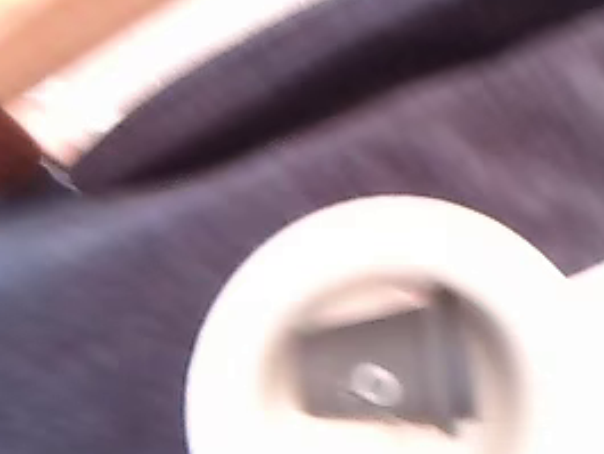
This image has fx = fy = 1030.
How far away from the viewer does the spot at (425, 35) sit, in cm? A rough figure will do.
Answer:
I'd say 28 centimeters.
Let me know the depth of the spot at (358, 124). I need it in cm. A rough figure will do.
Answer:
27 centimeters or so.
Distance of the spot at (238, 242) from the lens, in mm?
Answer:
That's 266 millimeters.
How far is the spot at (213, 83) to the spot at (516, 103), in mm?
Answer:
81 millimeters or so.
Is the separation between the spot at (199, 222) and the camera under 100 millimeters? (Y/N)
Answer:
N
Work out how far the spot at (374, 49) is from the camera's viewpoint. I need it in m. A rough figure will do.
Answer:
Depth: 0.28 meters.
